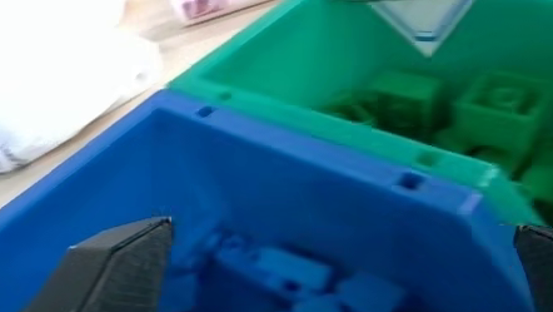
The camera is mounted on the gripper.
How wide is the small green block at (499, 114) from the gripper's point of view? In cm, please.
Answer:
Roughly 3.7cm
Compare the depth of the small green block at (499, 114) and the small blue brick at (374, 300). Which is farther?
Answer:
The small green block
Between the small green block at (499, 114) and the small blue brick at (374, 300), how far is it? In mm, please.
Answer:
Roughly 100mm
